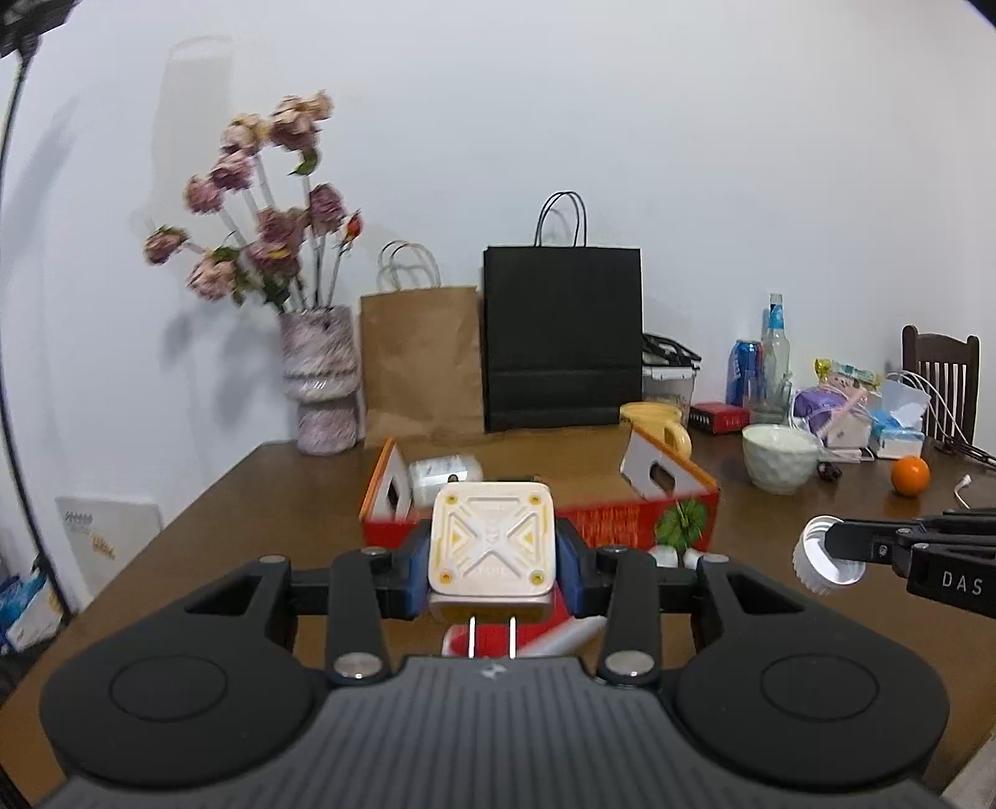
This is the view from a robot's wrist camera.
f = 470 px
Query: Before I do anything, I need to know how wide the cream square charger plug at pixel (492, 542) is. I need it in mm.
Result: about 35 mm
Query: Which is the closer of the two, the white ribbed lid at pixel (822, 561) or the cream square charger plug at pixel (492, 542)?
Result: the cream square charger plug
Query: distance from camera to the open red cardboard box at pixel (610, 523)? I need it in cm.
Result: about 39 cm
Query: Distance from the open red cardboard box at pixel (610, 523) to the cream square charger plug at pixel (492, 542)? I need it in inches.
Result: about 12 in
